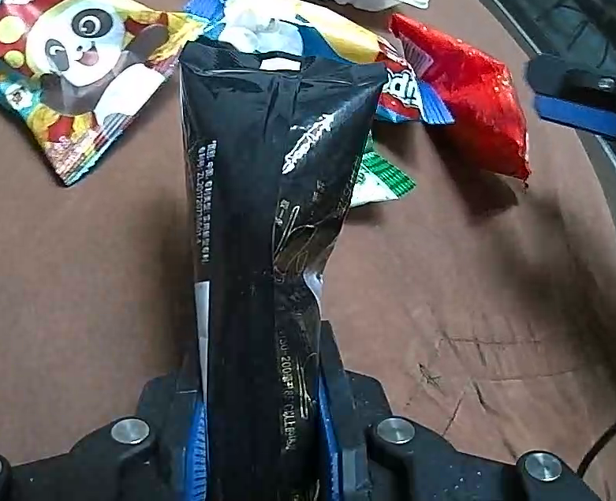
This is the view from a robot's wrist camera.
Pixel (45, 150) further away than pixel (505, 310)?
A: Yes
B: No
B
Is pixel (229, 91) nearer to the point the photo was taken from than pixel (391, 179)?
A: Yes
B: No
A
Compare pixel (446, 217) with pixel (299, 478): which one is closer to the camera?
A: pixel (446, 217)
B: pixel (299, 478)
B
I'd like the distance from the camera to pixel (569, 340).
A: 52 cm
B: 27 cm
C: 14 cm
D: 101 cm
B
What's the 3D distance pixel (229, 91) to pixel (299, 478)?
A: 8 cm
B: 4 cm
C: 15 cm
D: 2 cm
A
